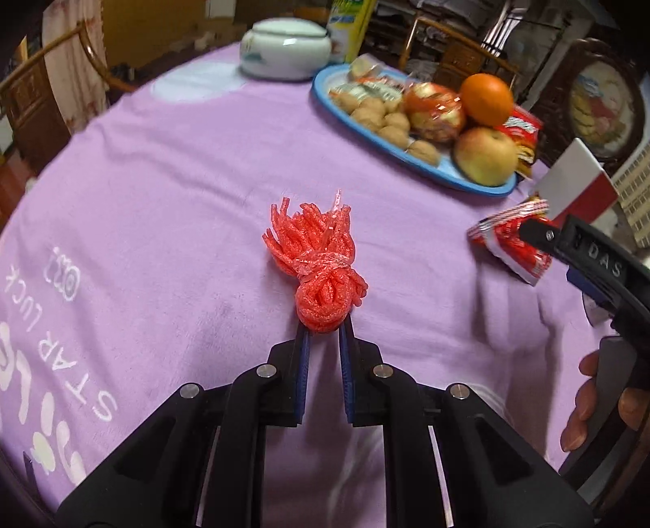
What's the length of the vector from the surface at (503, 411) to the surface at (141, 356)? (Unit: mm)
Answer: about 254 mm
Find which of the surface at (423, 200) and the surface at (194, 309) lies farther from the camera.
Answer: the surface at (423, 200)
Camera distance of the surface at (229, 77)? (Unit: mm)
Answer: about 274 mm
How far is the surface at (229, 77) located from the surface at (263, 353)? (Unit: mm)
Answer: about 367 mm
How far is the surface at (503, 411) from me, looking through this camera? (Unit: mm)
Answer: about 132 mm
Say the depth of the surface at (263, 353). (Unit: mm)
Answer: about 128 mm
